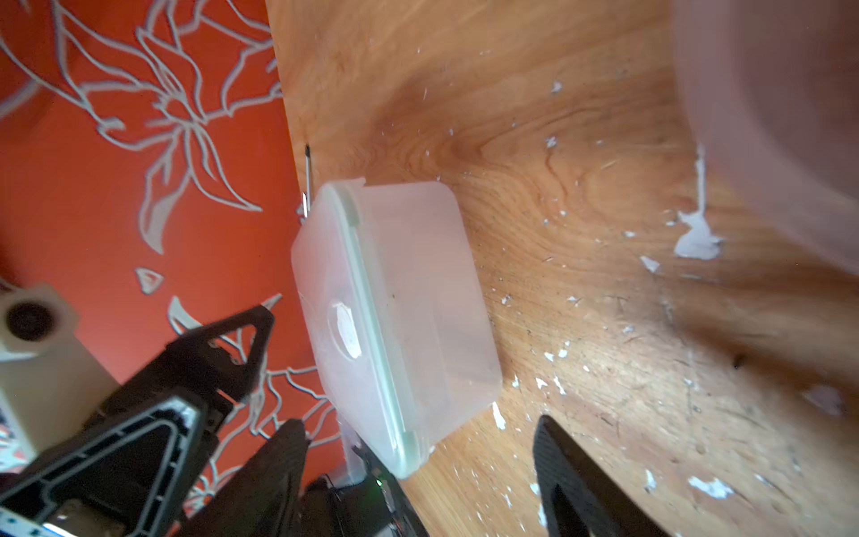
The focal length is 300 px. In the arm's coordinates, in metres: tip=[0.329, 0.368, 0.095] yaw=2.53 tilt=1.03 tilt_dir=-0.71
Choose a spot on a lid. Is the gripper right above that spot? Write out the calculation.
Lid: at (362, 386)
Going straight down, the gripper lands at: (572, 351)
Error right in the image ≈ -0.061 m
Error up in the image ≈ -0.032 m
Image right, in the arm's axes = (cos(yaw), sin(yaw)) = (cos(2.53), sin(2.53)) = (-0.819, 0.574)
Image up, in the arm's axes = (-sin(yaw), cos(yaw)) = (-0.574, -0.819)
Move = error right * image right + error up * image up = -0.061 * (-0.819, 0.574) + (-0.032) * (-0.574, -0.819) = (0.068, -0.009) m
New position = tip + move = (0.329, 0.368) + (0.068, -0.009) = (0.397, 0.359) m
Length of the move = sqrt(0.068^2 + (-0.009)^2) = 0.069 m
Lined up (within 0.02 m)? 0.069 >= 0.02, so no
